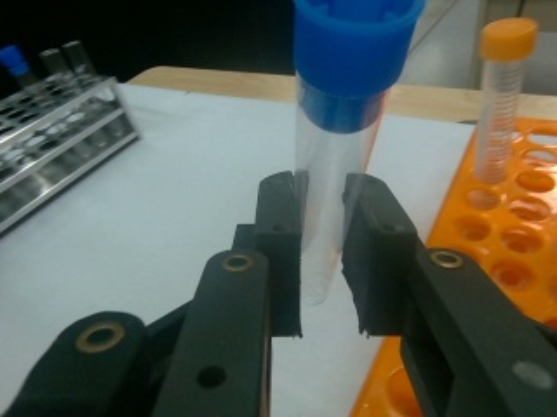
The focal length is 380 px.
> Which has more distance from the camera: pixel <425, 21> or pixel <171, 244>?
pixel <425, 21>
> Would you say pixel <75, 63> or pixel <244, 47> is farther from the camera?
pixel <244, 47>
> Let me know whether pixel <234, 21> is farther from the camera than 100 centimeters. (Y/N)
Y
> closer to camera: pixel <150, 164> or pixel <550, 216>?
pixel <550, 216>
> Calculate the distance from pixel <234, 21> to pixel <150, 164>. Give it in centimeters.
109.7
